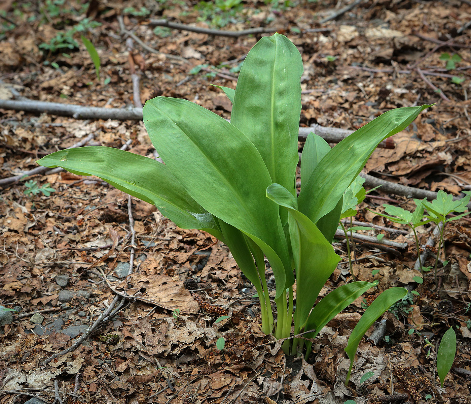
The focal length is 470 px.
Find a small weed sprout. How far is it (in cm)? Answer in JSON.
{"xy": [37, 188], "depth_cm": 63.9}
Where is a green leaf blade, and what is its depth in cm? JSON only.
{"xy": [135, 181], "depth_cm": 39.0}
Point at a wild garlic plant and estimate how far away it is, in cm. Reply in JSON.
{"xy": [255, 186], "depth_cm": 38.3}
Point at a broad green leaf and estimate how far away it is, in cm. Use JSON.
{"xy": [220, 173], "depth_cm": 37.9}
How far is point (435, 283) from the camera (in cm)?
49.1
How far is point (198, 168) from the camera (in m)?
0.373
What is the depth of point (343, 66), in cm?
87.9
